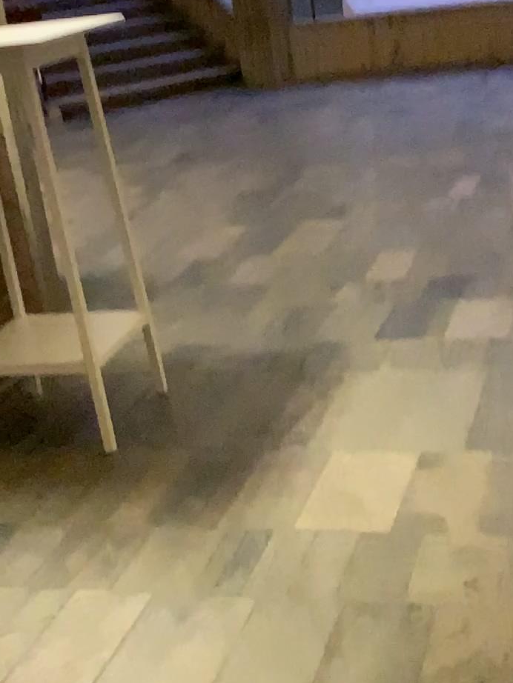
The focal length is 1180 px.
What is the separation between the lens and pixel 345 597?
8.46ft

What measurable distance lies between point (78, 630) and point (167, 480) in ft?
2.39

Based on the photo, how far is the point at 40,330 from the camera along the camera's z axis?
389cm

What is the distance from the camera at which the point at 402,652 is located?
7.77 ft

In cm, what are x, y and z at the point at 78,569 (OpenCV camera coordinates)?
(-43, 56, 286)

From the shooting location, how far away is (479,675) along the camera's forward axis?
2.25 metres

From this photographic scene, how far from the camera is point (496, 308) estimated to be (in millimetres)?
4120

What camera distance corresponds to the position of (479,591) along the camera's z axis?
252 cm

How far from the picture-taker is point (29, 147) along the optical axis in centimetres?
346

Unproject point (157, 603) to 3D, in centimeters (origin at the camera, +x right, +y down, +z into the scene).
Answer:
(-23, 59, 266)

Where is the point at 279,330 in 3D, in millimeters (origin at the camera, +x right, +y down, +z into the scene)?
(82, -37, 4226)

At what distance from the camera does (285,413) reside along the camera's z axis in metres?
3.59

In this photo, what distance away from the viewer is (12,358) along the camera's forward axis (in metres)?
3.77
